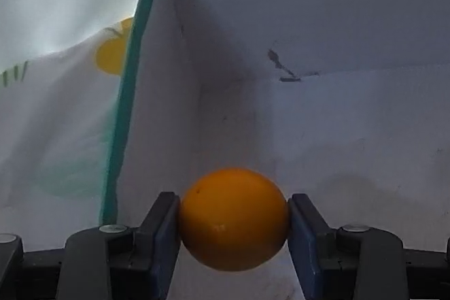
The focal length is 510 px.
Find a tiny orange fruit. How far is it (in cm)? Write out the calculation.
Position in the image: (234, 215)
Edge pixels: (233, 168), (233, 271)
Size in pixels = 271 - 168 = 103 px
Actual size: about 2.8 cm
Distance = focal length * actual size / size in pixels = 510 * 2.8 / 103 = 13.9 cm
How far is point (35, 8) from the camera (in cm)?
32.2
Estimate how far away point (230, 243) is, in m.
0.128
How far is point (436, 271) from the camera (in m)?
0.090
